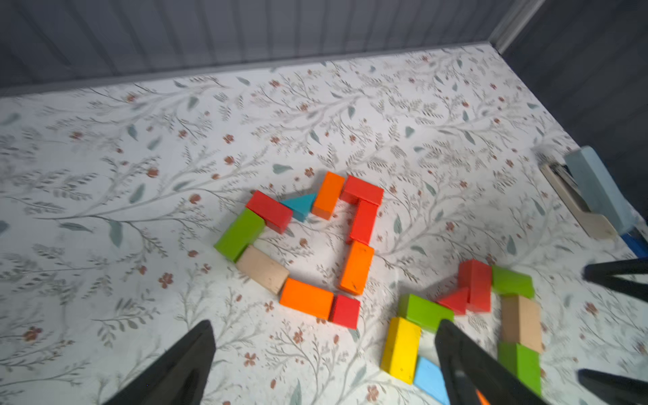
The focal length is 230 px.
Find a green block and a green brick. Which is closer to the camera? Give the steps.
Green block: at (244, 231), depth ≈ 28.6 cm
Green brick: at (511, 283), depth ≈ 31.5 cm
Depths: 28.6 < 31.5
Closer: green block
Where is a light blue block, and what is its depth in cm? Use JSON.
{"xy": [428, 377], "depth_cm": 25.3}
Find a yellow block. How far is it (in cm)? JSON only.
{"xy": [399, 355], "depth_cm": 25.9}
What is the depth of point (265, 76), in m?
0.442
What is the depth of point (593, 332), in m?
0.334
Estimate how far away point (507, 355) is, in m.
0.292
